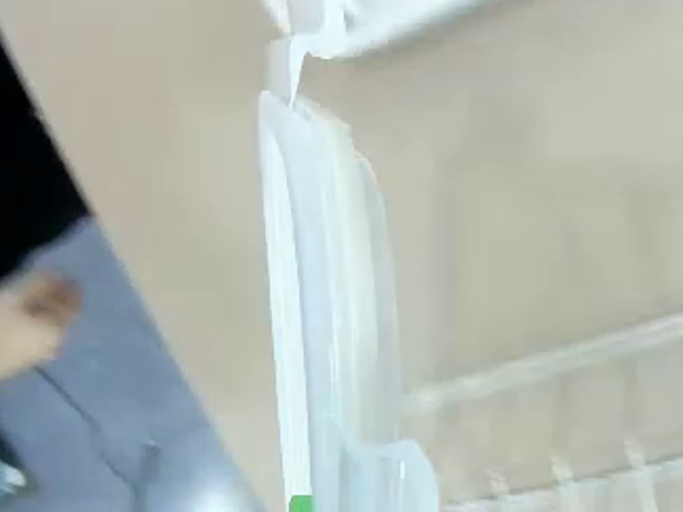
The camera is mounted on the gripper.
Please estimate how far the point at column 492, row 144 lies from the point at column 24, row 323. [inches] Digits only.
18.4
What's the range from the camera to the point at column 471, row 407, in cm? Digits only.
46.9
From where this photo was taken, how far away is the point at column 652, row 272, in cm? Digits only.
40.5
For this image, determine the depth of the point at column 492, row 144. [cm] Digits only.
41.3
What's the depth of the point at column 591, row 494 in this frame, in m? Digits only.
0.457
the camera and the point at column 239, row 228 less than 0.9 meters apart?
yes
